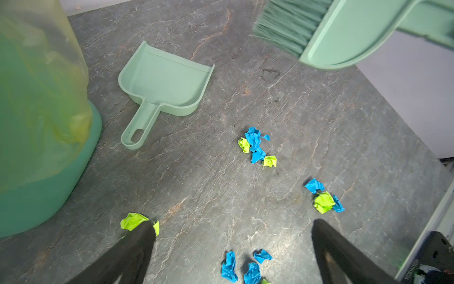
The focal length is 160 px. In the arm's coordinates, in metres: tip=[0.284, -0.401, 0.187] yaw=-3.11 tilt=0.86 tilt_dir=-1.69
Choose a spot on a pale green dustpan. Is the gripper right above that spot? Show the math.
Pale green dustpan: pixel (164, 81)
Where the gripper would land: (209, 217)
Gap right in the picture ~ -0.095 m
Gap up in the picture ~ 0.224 m
Picture right, in the arm's axes = (cos(yaw), sin(yaw)) = (cos(-3.11), sin(-3.11)) = (-1.000, -0.032)
Picture up, in the arm's axes = (-sin(yaw), cos(yaw)) = (0.032, -1.000)
Move = gap right * picture right + gap up * picture up = -0.095 * (-1.000, -0.032) + 0.224 * (0.032, -1.000) = (0.102, -0.221) m
New position = tip + move = (0.284, -0.401) + (0.102, -0.221) = (0.386, -0.622) m
Distance to move = sqrt(0.102**2 + (-0.221)**2) = 0.243 m
Lined up (within 0.02 m)? 0.243 >= 0.02, so no
